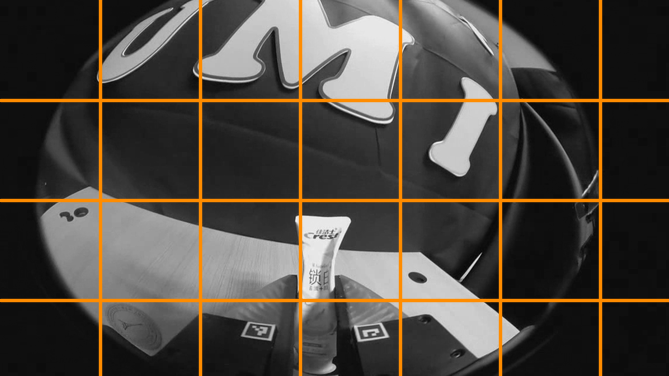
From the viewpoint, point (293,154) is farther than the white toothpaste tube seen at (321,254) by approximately 196 mm.
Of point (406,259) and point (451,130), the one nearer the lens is point (451,130).
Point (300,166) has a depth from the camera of 339 mm.
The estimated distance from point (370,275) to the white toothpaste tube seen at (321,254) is 317 mm.
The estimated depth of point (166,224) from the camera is 293 mm.
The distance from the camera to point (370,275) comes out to 379 mm.
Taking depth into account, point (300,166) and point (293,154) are 30 mm apart.
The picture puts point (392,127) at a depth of 342 mm.
